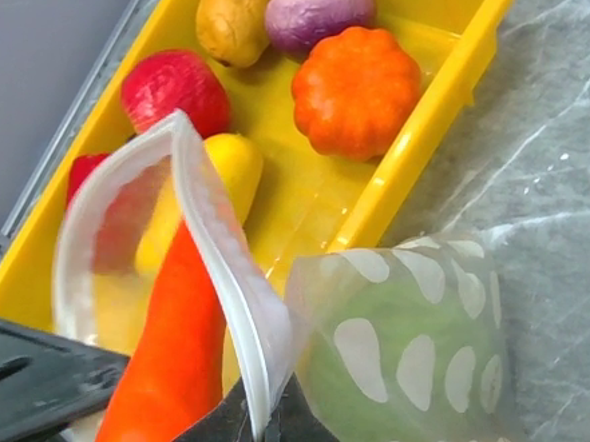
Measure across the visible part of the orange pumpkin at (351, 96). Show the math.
Physical size ≈ 8.2 cm
Edge pixels: (318, 152), (389, 33)
Size in pixels = sqrt((389 - 318)^2 + (152 - 33)^2) = 139 px
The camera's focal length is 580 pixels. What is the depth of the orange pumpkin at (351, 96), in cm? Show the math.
Depth = focal length * physical size / size in pixels = 580 * 8.2 / 139 = 34.2 cm
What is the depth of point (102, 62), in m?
0.575
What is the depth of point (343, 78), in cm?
34.9
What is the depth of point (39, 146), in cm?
58.0
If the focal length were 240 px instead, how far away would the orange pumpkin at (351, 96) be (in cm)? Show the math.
Depth = focal length * physical size / size in pixels = 240 * 8.2 / 139 = 14.2 cm
